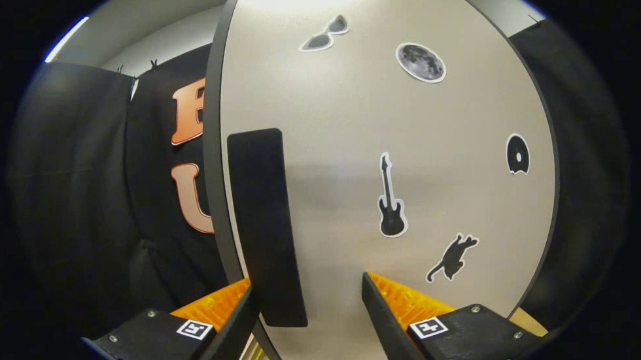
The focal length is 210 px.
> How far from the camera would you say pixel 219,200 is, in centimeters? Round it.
The depth is 13 centimeters.
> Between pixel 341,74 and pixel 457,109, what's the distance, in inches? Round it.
4 inches
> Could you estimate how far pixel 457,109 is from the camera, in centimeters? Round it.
13 centimeters, roughly.
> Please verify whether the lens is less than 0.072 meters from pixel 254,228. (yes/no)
no
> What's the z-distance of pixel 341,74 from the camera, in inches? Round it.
Looks like 5 inches.
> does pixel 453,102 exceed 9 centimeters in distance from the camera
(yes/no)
yes
